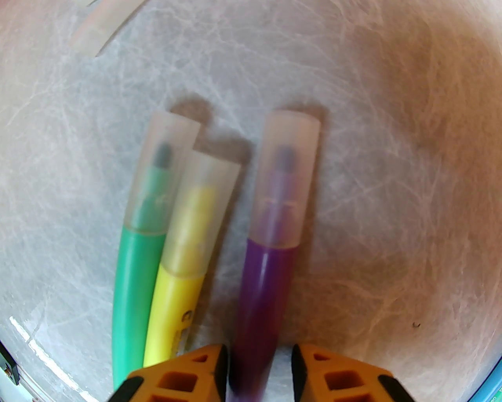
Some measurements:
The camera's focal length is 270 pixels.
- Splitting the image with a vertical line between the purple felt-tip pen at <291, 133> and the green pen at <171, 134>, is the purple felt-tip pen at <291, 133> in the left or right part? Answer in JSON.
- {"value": "right"}
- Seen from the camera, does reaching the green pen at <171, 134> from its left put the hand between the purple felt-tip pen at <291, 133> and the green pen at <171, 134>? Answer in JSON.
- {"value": "no"}
